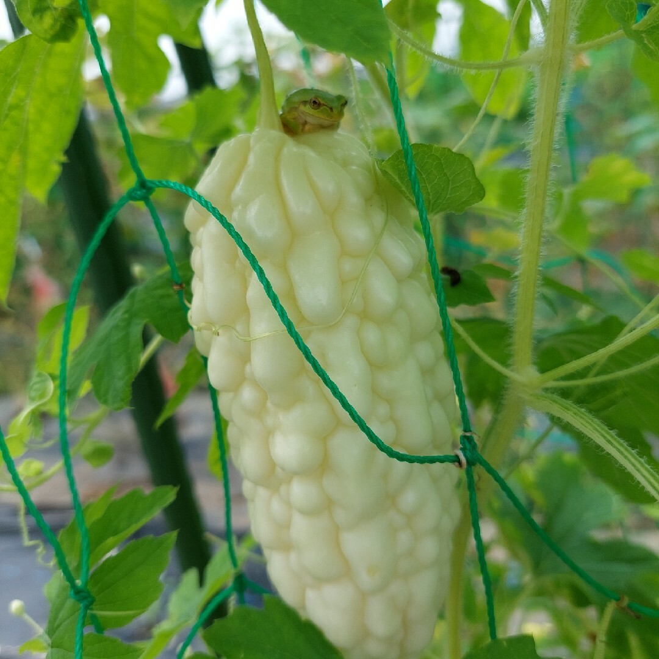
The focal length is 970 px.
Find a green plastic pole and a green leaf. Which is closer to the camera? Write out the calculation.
Green plastic pole: at (148, 381), depth: about 36.1 cm
Green leaf: at (128, 340), depth: about 27.5 cm
Depths: 27.5 < 36.1
Answer: green leaf
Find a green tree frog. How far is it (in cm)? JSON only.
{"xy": [312, 111], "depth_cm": 24.3}
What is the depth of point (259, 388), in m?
0.238
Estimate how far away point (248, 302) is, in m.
0.235
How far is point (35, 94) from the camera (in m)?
0.286
